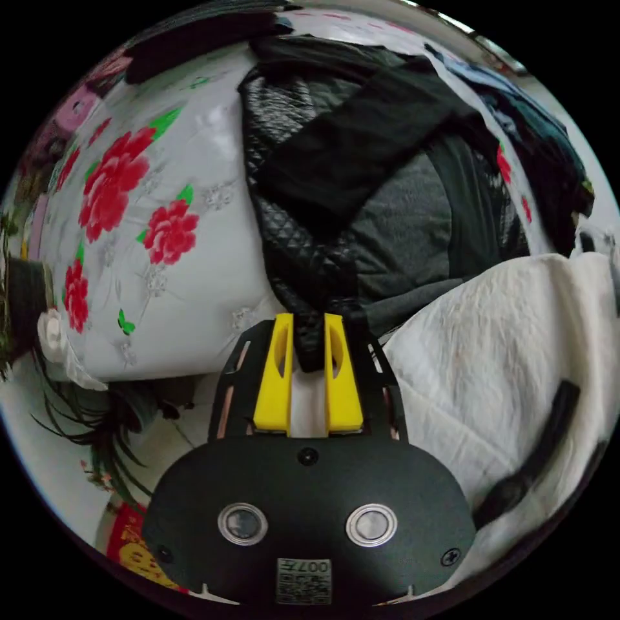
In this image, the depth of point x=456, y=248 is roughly 20.4 cm.
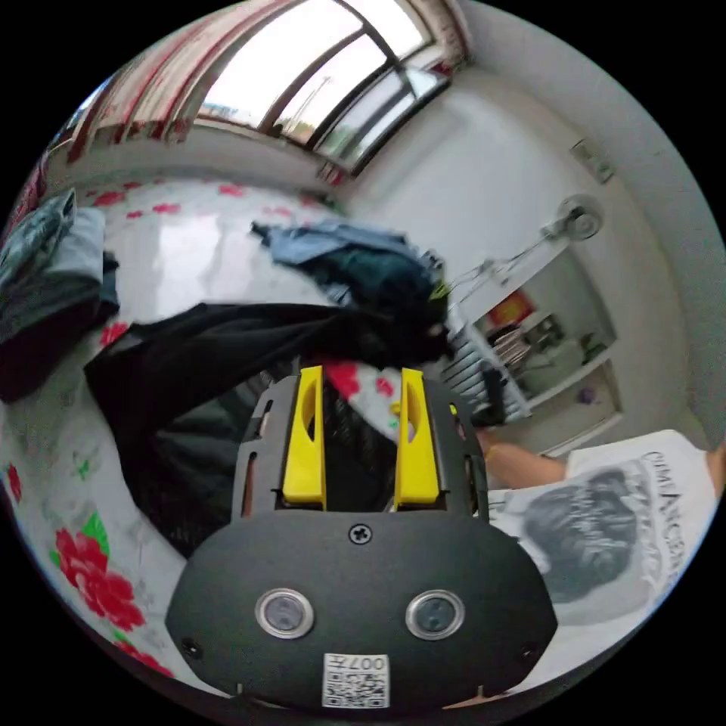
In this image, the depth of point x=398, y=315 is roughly 84.1 cm.
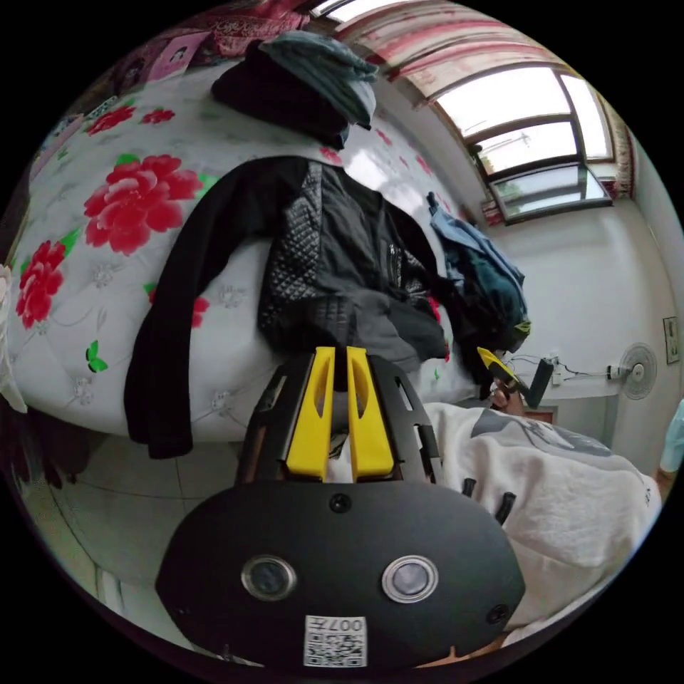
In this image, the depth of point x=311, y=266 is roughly 32.3 cm.
